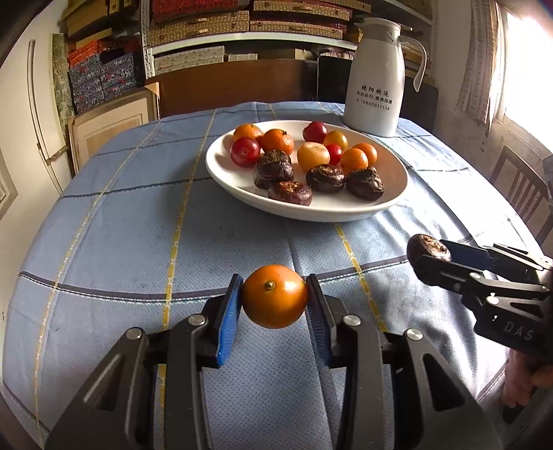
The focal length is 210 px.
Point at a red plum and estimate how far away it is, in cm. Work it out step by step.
Location: (244, 152)
Edges: (230, 148), (260, 155)
Size in pixels = sqrt((260 - 230)^2 + (155 - 148)^2) = 31 px
Real size ≈ 3.8 cm
Distance from the camera = focal length * real size / size in pixels = 210 * 3.8 / 31 = 25.7 cm
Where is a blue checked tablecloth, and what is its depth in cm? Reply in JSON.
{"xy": [121, 242], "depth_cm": 18.5}
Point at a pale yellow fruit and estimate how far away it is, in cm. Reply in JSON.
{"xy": [313, 156], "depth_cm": 23.9}
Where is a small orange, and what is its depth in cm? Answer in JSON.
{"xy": [274, 296], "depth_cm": 10.1}
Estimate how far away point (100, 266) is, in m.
0.161
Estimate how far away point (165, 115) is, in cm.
94.1
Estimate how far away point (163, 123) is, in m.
0.469
